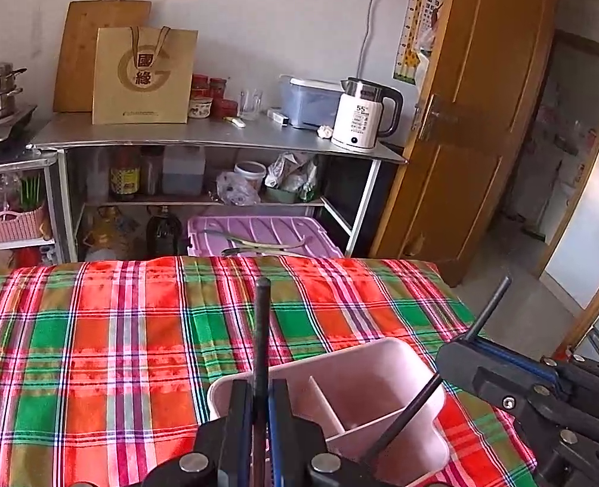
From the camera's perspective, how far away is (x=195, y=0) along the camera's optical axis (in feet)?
3.688

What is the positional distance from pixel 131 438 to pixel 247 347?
167mm

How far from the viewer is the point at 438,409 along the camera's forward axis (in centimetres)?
22.3

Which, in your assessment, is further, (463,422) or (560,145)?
(560,145)

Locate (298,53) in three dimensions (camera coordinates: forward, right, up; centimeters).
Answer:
(137.6, 1.1, 79.1)

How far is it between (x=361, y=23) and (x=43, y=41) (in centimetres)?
127.8

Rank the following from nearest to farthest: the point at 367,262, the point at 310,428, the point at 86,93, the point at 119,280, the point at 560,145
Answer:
the point at 310,428 → the point at 119,280 → the point at 367,262 → the point at 86,93 → the point at 560,145

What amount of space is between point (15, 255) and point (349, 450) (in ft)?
4.461

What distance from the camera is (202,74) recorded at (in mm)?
1288

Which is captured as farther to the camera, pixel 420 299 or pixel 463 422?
pixel 420 299

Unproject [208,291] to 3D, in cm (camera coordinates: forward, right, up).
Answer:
(45.7, -11.6, -6.1)

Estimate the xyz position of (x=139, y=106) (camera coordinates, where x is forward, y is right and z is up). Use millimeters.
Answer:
(1024, -488, 449)

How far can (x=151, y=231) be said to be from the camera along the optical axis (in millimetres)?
1444

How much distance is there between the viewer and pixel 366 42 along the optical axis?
1.444 metres

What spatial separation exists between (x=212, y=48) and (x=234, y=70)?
12.9 cm

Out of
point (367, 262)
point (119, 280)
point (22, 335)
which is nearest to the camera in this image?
point (22, 335)

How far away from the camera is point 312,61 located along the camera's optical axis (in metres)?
1.418

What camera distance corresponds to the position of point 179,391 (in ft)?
1.054

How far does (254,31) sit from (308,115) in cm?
41.4

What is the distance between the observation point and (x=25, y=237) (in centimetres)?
87.8

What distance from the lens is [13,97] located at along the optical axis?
0.850m

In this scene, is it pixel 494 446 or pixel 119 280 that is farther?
pixel 119 280

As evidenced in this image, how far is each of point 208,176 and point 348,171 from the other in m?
0.558
